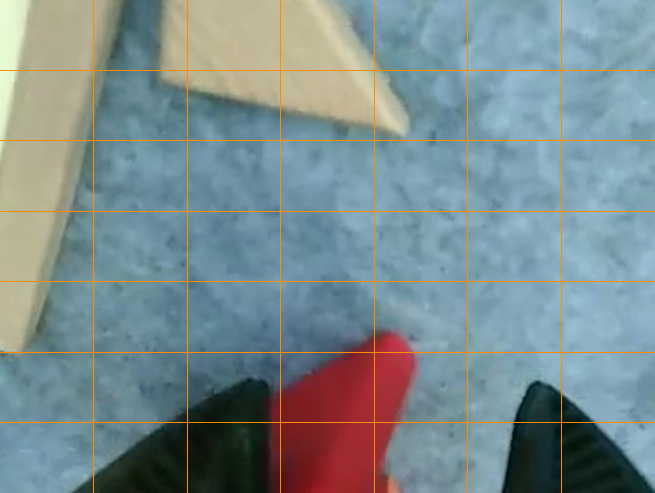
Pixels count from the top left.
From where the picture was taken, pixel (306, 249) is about 0.13m away.
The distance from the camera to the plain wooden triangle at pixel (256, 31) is 0.10m.
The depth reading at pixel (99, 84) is 0.11m.
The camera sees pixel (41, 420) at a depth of 0.16m.
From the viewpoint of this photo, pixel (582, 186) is 0.12m away.
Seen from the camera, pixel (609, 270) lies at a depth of 0.13m.
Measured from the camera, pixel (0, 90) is 0.12m away.
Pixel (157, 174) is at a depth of 0.13m.
